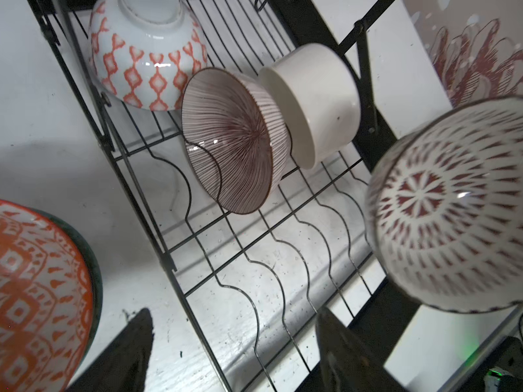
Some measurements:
1. From the middle of the image, which direction, right or left, should a sideways sweep go so that it reaches the border having never met the orange-patterned bowl @ 6,291?
right
2. If the orange-patterned bowl @ 6,291 were knocked straight sideways toward the closer of the photo's left and right edges, which edge would it head for, left or right?
left
